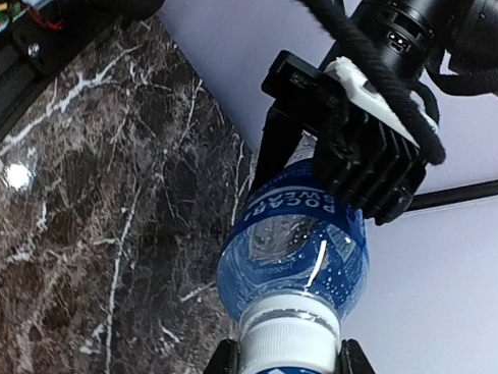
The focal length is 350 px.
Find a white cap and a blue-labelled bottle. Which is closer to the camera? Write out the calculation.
White cap: at (289, 349), depth ≈ 8.2 cm
Blue-labelled bottle: at (293, 260), depth ≈ 10.8 cm
Comparison: 8.2 < 10.8
Closer to the camera: white cap
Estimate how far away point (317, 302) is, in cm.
9.8
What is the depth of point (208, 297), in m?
0.525
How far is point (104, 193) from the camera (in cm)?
38.3
